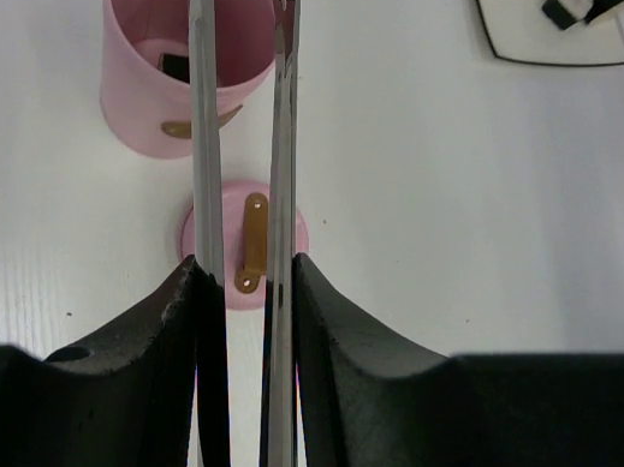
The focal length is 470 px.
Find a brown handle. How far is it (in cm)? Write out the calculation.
Location: (251, 269)
Endpoints: (248, 293), (261, 193)
Size in pixels = √((261 − 248)² + (293 − 193)²) = 101 px
Real size ≈ 8.1 cm
Depth = focal length × real size / size in pixels = 470 × 8.1 / 101 = 37.7 cm
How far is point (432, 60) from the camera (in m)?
0.495
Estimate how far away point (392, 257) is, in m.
0.447
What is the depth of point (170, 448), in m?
0.060
